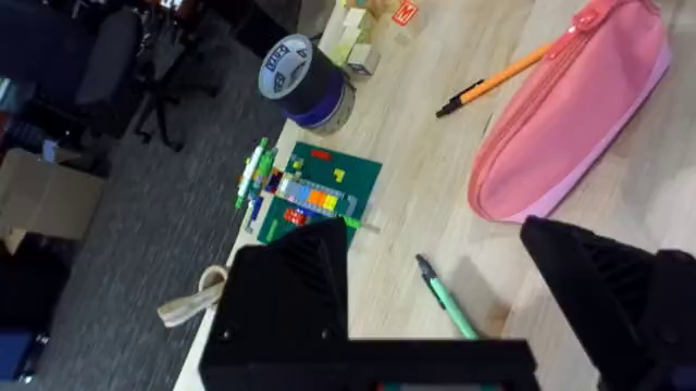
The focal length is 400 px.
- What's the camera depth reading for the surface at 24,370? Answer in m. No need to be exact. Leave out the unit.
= 2.6
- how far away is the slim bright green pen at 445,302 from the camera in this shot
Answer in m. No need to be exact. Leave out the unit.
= 0.4
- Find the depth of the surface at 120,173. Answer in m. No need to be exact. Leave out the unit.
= 2.8
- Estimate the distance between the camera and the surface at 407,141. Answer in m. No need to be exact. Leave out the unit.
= 0.5
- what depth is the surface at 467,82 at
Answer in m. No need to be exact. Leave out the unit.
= 0.5
